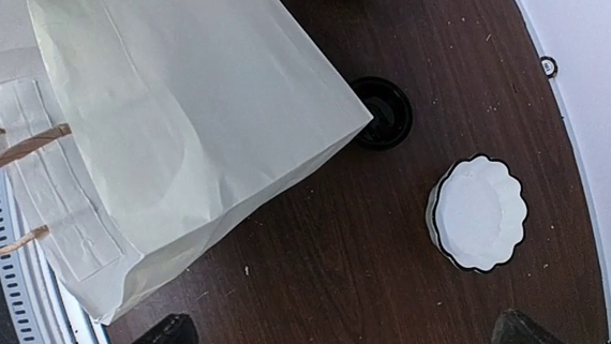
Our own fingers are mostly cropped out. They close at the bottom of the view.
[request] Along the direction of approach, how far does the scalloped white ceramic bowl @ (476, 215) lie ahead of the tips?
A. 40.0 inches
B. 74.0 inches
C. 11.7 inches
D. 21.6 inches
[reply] C
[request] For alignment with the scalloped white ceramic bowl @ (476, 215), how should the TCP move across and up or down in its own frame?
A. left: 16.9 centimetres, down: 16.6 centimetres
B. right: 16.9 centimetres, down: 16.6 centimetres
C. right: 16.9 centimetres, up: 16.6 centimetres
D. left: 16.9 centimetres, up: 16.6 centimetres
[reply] B
